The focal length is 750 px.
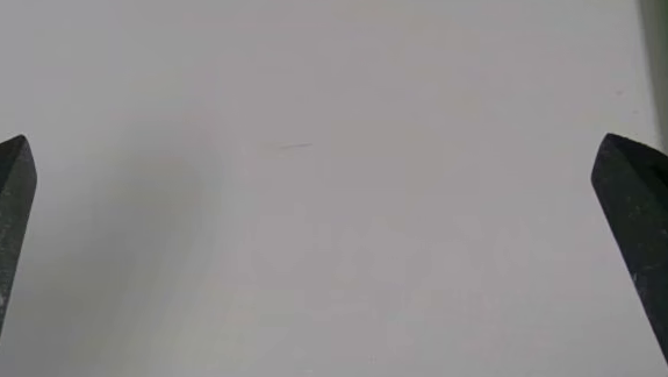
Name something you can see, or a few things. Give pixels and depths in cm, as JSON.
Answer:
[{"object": "bare table", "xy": [315, 153], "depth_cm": 27.2}]

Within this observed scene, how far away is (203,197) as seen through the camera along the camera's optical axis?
0.260 m

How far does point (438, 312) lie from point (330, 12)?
11.8cm

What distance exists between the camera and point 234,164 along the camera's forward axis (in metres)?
0.265

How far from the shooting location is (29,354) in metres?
0.235

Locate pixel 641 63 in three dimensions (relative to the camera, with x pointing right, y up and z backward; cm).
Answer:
(11.9, 4.9, -30.7)

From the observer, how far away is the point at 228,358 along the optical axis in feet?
0.811

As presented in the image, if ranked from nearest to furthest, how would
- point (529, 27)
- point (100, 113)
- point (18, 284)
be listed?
1. point (18, 284)
2. point (100, 113)
3. point (529, 27)

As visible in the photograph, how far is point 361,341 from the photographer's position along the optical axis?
0.845ft

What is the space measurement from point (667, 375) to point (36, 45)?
25.2 cm

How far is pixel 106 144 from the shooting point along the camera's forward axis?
258 millimetres

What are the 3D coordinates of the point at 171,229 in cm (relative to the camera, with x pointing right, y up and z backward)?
(-5.7, -1.4, -25.5)

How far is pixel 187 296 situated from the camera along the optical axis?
0.250m

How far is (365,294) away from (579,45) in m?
0.132

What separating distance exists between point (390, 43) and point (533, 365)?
127mm

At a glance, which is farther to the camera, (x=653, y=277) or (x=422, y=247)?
(x=422, y=247)

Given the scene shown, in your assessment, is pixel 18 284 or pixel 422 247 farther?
pixel 422 247

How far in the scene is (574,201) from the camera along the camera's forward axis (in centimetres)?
28.5
